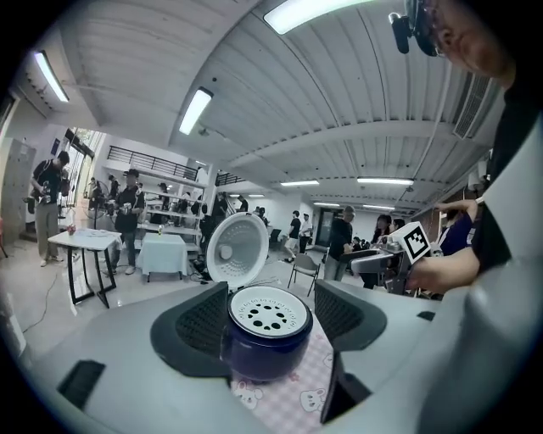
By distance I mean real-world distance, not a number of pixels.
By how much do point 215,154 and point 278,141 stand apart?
2.007m

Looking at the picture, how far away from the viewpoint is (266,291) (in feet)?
1.397

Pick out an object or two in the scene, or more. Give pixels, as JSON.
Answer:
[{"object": "tray", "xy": [268, 309]}]

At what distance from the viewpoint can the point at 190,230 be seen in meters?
3.102

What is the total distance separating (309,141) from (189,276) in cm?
320.7

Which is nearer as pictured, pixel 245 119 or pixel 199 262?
pixel 245 119

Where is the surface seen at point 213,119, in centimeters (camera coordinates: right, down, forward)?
(-105.2, -185.0, 192.4)

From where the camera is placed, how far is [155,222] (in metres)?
2.576

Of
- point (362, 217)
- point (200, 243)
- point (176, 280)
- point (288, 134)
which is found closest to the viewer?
point (176, 280)

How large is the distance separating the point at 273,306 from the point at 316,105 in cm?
221.7

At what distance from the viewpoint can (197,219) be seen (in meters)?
3.150

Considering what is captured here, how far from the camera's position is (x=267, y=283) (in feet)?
8.087

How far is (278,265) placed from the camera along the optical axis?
3.625 m

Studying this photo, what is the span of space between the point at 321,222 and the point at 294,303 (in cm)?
517.2

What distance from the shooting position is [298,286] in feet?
8.065

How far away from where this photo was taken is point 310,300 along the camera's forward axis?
2.004 metres

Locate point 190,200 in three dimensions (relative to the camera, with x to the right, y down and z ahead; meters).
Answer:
(-1.927, -0.460, 2.813)

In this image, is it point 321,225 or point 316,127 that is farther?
point 321,225
